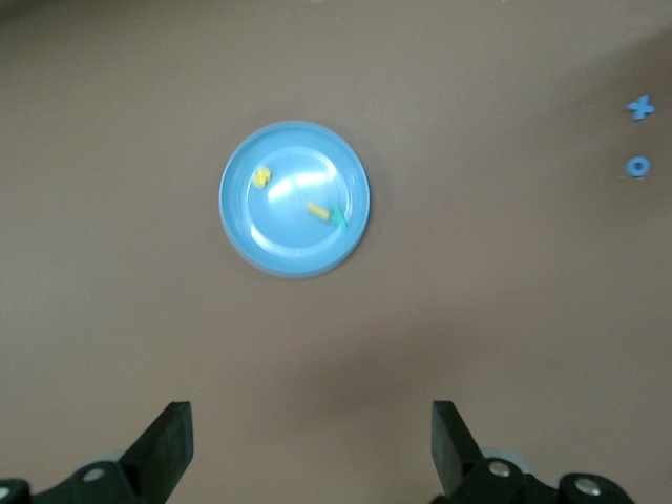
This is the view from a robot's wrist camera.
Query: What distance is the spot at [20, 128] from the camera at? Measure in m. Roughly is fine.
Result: Maybe 0.57 meters.
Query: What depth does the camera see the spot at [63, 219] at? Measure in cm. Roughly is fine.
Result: Roughly 57 centimeters from the viewpoint.
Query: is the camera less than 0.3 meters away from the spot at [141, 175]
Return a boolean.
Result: false
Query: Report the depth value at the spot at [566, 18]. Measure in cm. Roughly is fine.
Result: 52 centimeters.
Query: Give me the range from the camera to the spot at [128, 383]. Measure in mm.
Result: 589 millimeters or so.
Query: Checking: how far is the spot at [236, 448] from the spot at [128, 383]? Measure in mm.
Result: Roughly 184 millimeters.
